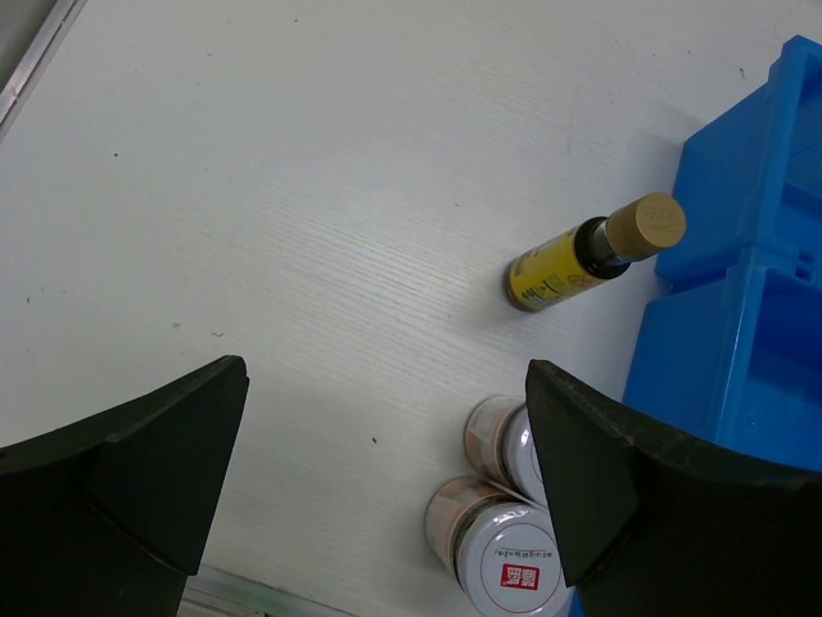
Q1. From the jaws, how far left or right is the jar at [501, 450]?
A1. right 2.4 in

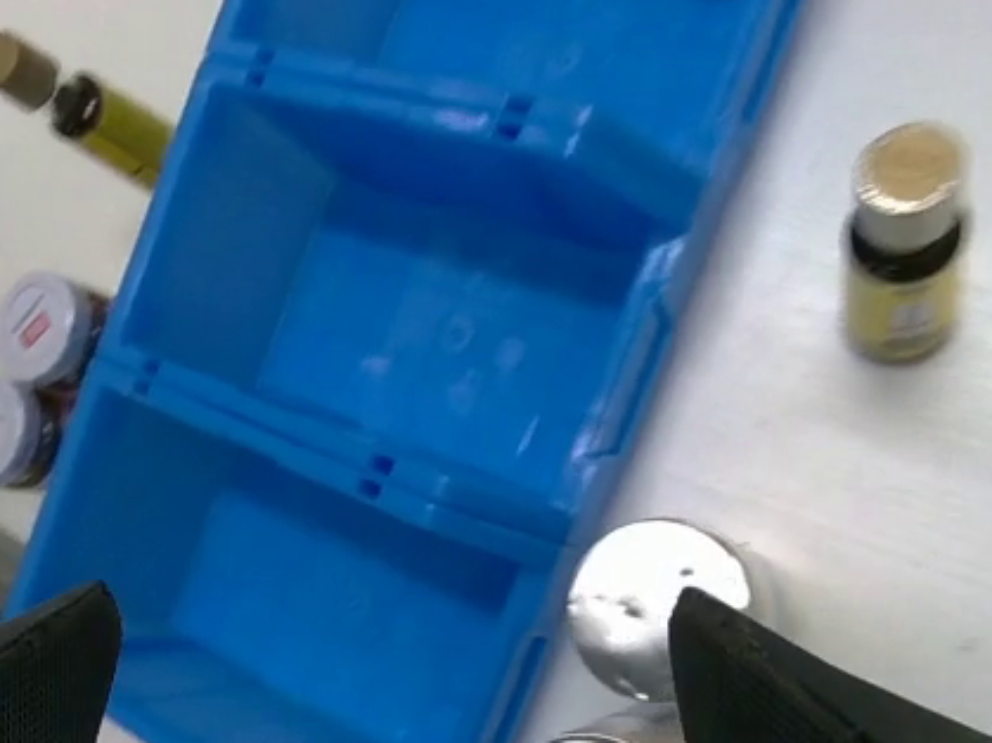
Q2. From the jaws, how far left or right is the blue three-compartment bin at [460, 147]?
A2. right 0.7 in

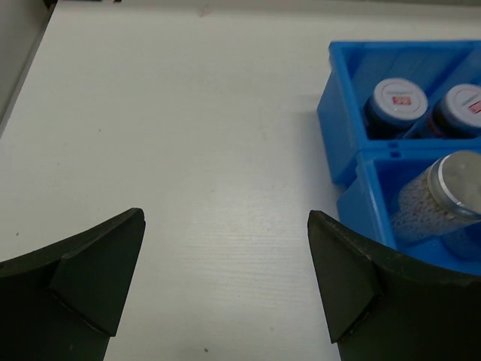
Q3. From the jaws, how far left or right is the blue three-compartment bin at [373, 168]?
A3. right 5.5 in

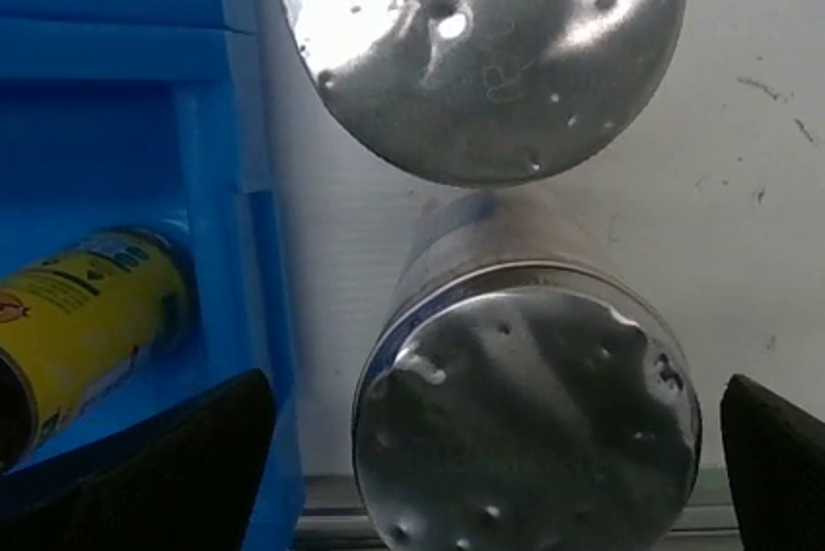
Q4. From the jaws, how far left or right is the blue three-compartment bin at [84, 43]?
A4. left 3.4 in

